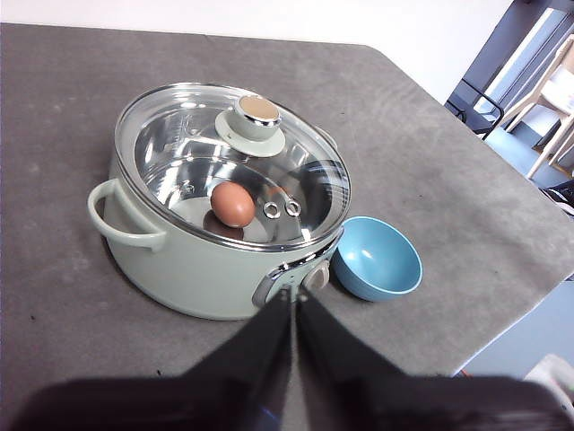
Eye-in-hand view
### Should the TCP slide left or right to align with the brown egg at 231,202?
left

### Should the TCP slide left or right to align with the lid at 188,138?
left

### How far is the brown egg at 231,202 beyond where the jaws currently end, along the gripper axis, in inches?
11.8 in

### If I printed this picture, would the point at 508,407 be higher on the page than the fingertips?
no

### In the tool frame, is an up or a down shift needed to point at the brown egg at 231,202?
down

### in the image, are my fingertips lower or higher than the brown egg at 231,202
lower

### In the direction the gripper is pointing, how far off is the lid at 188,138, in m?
0.350 m

